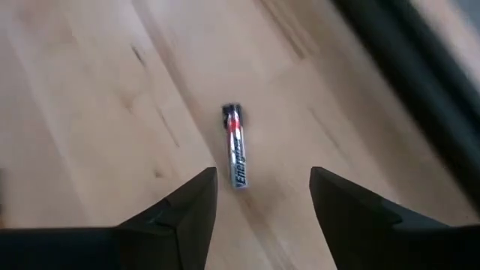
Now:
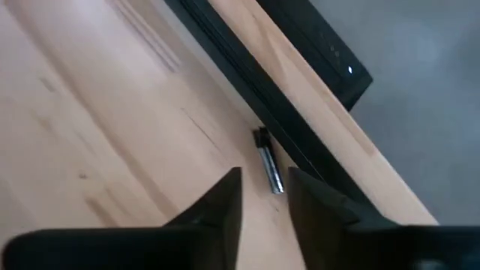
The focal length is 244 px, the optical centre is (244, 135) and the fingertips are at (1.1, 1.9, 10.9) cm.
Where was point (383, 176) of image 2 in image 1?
out of view
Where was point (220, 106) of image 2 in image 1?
[362, 109]
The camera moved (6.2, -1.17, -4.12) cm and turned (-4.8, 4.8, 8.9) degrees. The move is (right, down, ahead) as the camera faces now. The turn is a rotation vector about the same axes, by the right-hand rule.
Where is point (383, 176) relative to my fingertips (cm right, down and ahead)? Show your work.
Match in image 1: out of view, so can't triangulate
Depth by eye: about 14.3 cm
Right of the camera = (x - centre x) * depth / focal length = (383 - 244) * 14.3 / 244 = 8.1 cm
Down from the camera = (y - centre y) * depth / focal length = (176 - 135) * 14.3 / 244 = 2.4 cm
From the fingertips = (right, down, depth) - fingertips = (8.1, 2.4, 14.3) - (1.1, 1.9, 10.9) = (7.0, 0.5, 3.4) cm
Would the fingertips close on that exact spot? no
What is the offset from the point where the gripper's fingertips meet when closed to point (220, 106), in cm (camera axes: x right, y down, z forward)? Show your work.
Match in image 1: (362, 109)
Lens distortion: small
Without the rotation = (362, 109) rotated by (4.8, -4.8, -8.9) degrees = (333, 73)
Shift in x = 333 - 220 = 113 px
Pixels from centre = 333 - 244 = 89 px
Depth = (focal length * move right - pixels from centre * move ahead) / shift = (244 * 6.2 - 89 * (-4.12)) / 113 = (1512.8 - (-366.68)) / 113 = 1879.48 / 113 = 16.6 cm
Right of the camera = (x - centre x) * depth / focal length = (220 - 244) * 16.6 / 244 = -1.6 cm
Down from the camera = (y - centre y) * depth / focal length = (106 - 135) * 16.6 / 244 = -2.0 cm
From the fingertips = (right, down, depth) - fingertips = (-1.6, -2.0, 16.6) - (1.1, 1.9, 10.9) = (-2.7, -3.9, 5.7) cm
Would the fingertips close on that exact spot? no
